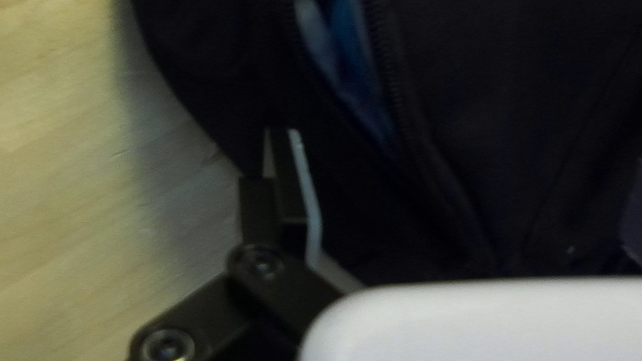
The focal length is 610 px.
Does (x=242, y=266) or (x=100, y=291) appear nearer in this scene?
(x=242, y=266)

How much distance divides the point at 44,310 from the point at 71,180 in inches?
2.60

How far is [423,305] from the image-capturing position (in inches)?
3.65

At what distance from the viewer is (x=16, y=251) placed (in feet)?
0.86

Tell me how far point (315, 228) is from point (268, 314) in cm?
2.6

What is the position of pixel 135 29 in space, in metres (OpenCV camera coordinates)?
(-0.085, -0.069, 0.266)

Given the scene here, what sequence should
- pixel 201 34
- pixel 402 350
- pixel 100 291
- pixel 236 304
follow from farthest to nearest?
pixel 100 291 → pixel 201 34 → pixel 236 304 → pixel 402 350

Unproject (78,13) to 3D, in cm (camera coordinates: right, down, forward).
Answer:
(-10.4, -7.2, 24.6)

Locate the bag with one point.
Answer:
(556, 17)

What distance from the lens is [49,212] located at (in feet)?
0.87

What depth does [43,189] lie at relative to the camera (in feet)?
0.85

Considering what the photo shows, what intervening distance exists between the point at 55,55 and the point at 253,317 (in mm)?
187

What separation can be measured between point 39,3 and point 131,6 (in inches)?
1.63

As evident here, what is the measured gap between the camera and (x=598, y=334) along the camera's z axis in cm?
8.7

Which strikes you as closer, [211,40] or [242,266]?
[242,266]

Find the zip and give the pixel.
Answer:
[378, 6]

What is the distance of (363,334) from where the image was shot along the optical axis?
87 mm

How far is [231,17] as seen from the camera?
24.7 cm

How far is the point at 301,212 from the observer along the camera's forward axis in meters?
0.13
